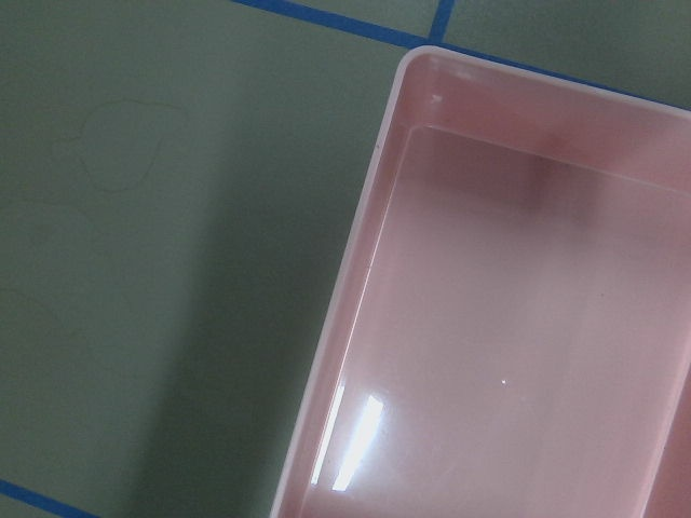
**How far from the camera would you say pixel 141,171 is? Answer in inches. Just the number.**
14.3

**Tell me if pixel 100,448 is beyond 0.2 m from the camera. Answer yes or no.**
Yes.

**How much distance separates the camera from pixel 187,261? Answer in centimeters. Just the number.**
36.0

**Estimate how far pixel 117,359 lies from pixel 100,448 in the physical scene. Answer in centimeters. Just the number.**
6.7

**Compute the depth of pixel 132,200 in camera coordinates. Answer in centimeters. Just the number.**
36.4

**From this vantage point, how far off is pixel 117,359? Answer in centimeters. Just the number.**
36.5

